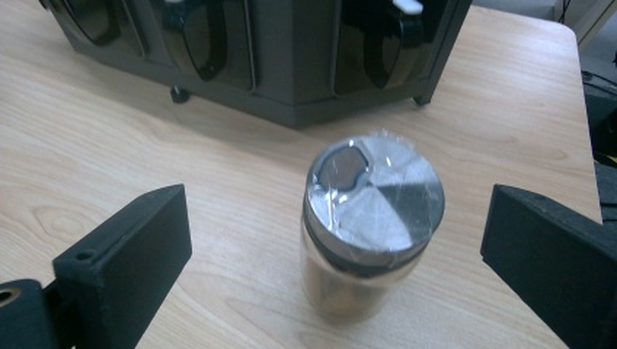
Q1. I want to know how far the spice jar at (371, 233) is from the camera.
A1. 0.105 metres

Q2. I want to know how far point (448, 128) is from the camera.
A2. 0.271 metres

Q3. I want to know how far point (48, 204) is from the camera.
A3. 0.223 metres

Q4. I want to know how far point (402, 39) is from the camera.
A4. 0.186 metres

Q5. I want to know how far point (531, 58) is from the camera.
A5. 0.331 metres

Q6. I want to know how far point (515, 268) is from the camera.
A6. 0.082 metres

